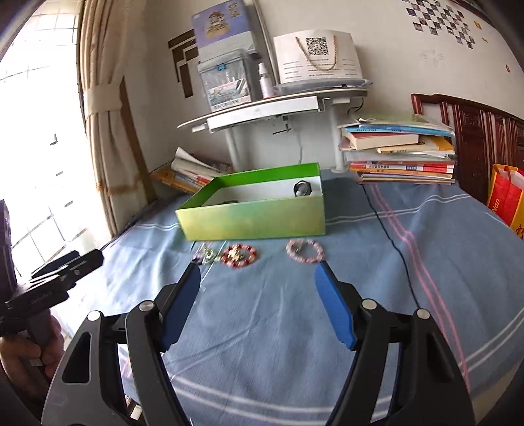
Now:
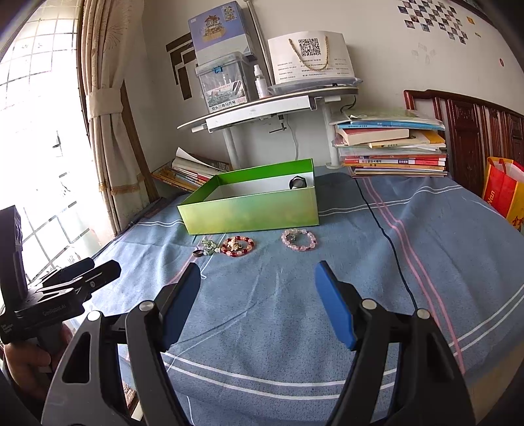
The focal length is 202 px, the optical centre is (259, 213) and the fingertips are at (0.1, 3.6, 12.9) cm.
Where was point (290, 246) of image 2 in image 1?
[295, 258]
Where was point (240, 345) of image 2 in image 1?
[242, 367]
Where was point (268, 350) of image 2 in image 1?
[272, 373]
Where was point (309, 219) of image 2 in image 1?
[315, 228]
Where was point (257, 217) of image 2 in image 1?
[260, 224]
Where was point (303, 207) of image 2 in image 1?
[308, 215]
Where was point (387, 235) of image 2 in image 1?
[397, 248]
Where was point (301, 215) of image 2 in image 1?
[307, 223]
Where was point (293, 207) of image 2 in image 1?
[298, 215]
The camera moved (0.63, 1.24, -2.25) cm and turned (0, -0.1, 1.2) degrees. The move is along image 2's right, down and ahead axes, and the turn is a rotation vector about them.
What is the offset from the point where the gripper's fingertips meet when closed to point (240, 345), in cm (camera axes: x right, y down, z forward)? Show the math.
Match in image 1: (242, 367)
Lens distortion: too large to triangulate
Estimated depth: about 17.6 cm
Right of the camera: about -1.9 cm
Down from the camera: about 13.7 cm
Offset = (right, down, depth) - fingertips = (-1.9, 13.7, 17.6) - (0.1, 3.6, 12.9) = (-2.0, 10.1, 4.7) cm
Between the fingers? no
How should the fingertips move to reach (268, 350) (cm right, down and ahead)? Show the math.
Match in image 1: (272, 373)
Lens distortion: too large to triangulate
Estimated depth: about 16.5 cm
Right of the camera: about 0.9 cm
Down from the camera: about 13.5 cm
Offset = (right, down, depth) - fingertips = (0.9, 13.5, 16.5) - (0.1, 3.6, 12.9) = (0.8, 9.9, 3.6) cm
Between the fingers? no
